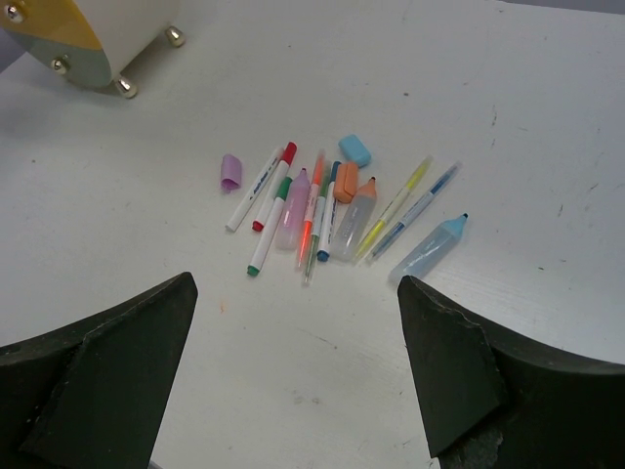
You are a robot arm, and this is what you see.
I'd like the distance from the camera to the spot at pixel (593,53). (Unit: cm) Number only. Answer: 46.3
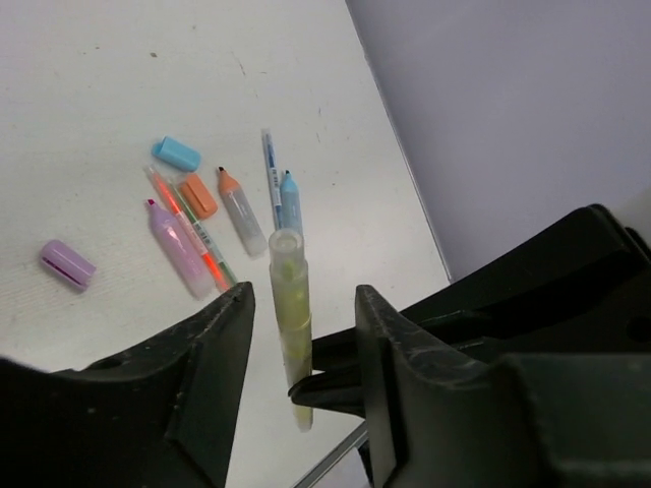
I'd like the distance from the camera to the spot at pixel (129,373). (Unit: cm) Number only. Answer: 6.7
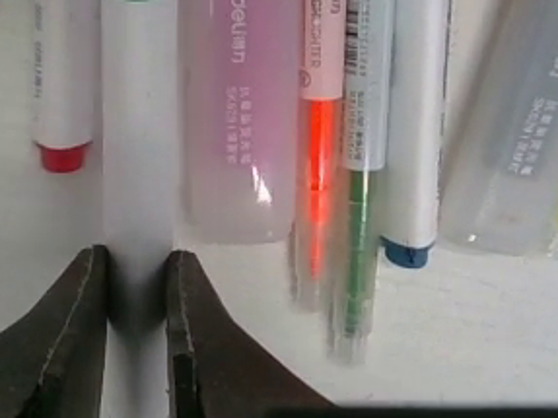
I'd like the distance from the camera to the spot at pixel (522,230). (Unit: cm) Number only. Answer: 18.1
